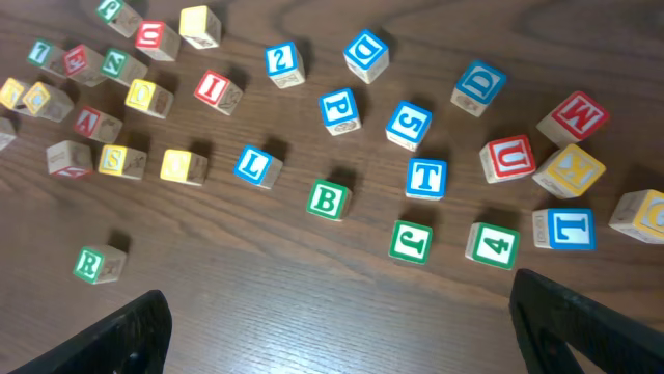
How far across, left or right, is the block at pixel (571,170) from the jaws?
(a) 184 millimetres to the right
(b) 184 millimetres to the left
-> a
What is the current distance between the fingertips and the yellow-faced cube at pixel (185,165)?
(a) 274 millimetres
(b) 57 millimetres
(c) 125 millimetres
(d) 26 millimetres
-> a
How far does the hand need to go straight ahead to be even with the block at pixel (571,170)?
(a) 165 millimetres
(b) 490 millimetres
(c) 238 millimetres
(d) 341 millimetres
-> a
